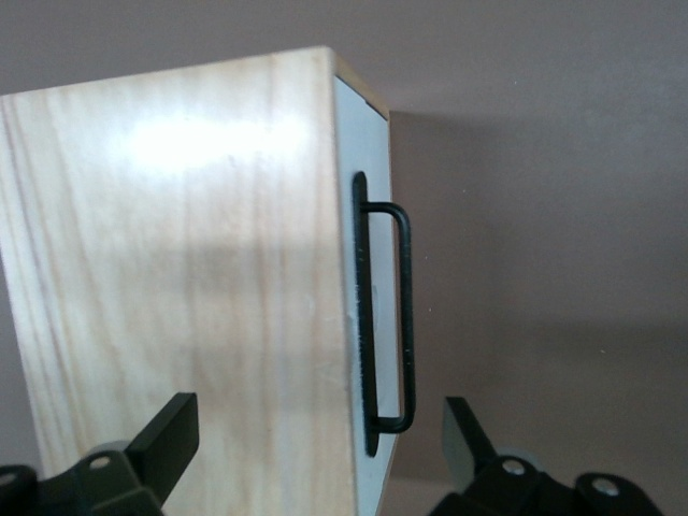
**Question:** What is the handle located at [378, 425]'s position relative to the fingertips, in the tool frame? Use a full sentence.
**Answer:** The displacement from the fingertips to the handle located at [378, 425] in the end-effector frame is 32 mm to the right, 62 mm down and 121 mm forward.

